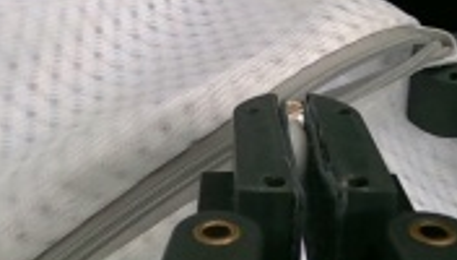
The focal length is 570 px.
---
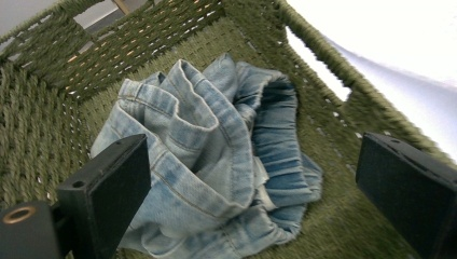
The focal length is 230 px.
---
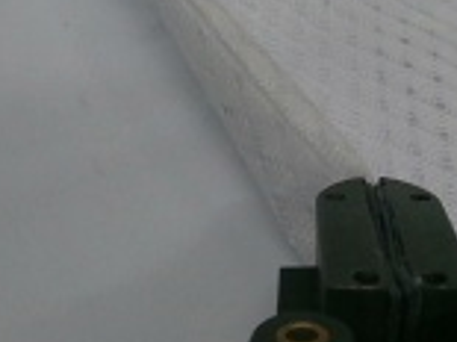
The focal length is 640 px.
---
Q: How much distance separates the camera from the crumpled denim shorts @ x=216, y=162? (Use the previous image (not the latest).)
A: 7.0 in
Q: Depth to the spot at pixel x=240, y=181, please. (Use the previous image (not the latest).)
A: 7.0 in
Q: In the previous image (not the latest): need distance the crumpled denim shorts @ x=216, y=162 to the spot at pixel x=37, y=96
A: 8.9 in
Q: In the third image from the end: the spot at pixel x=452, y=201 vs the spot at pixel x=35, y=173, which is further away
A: the spot at pixel x=452, y=201
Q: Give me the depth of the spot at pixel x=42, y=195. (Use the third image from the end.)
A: 4.1 in
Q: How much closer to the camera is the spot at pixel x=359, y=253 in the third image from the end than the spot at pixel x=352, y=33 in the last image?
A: 2.7 in
